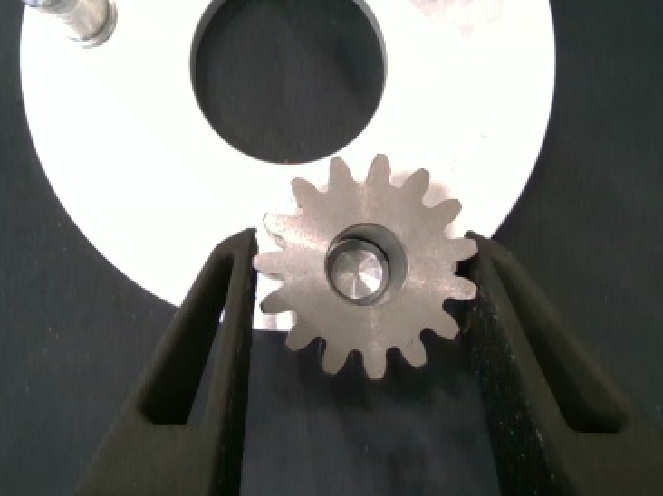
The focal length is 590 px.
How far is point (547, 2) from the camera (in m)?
0.155
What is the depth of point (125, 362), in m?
0.162
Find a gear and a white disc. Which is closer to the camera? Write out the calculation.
Gear: pixel (363, 263), depth: about 12.4 cm
White disc: pixel (160, 189), depth: about 15.3 cm
Compare the depths: 12.4 < 15.3
Answer: gear
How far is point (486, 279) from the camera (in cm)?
10.3
